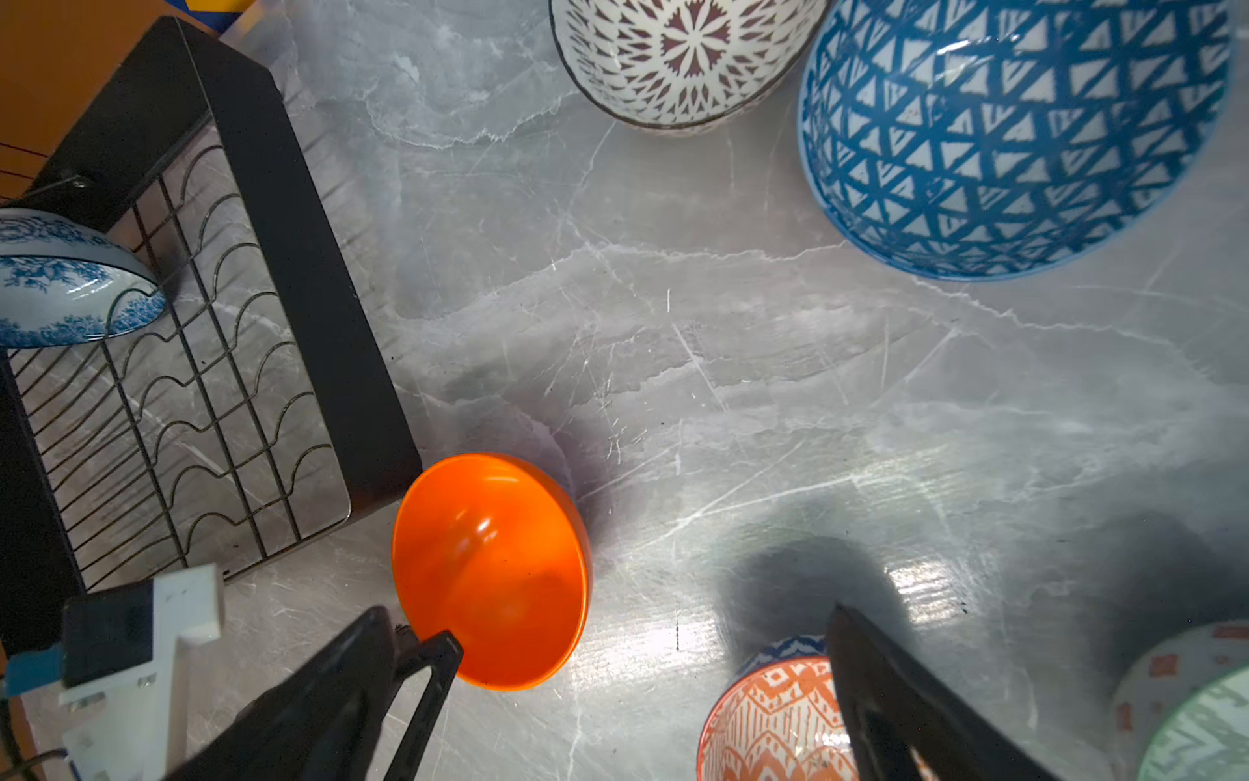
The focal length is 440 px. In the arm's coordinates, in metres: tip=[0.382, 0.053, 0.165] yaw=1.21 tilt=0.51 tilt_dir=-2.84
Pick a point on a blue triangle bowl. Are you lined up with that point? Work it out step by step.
Blue triangle bowl: pixel (1001, 135)
Spot straight below the gripper: (697, 458)
Gap right in the picture ≈ 0.125 m
Gap up in the picture ≈ 0.137 m
Picture right, in the arm's axes = (cos(yaw), sin(yaw)) = (cos(1.21), sin(1.21)) = (0.353, 0.936)
Picture up, in the arm's axes = (-sin(yaw), cos(yaw)) = (-0.936, 0.353)
Move = gap right × picture right + gap up × picture up = 0.125 × (0.353, 0.936) + 0.137 × (-0.936, 0.353) = (-0.084, 0.165) m
Target = tip + move = (0.382, 0.053) + (-0.084, 0.165) = (0.298, 0.218) m
Length of the move = √((-0.084)² + 0.165²) = 0.185 m
Lined up (within 0.02 m)? 0.185 ≥ 0.02, so no
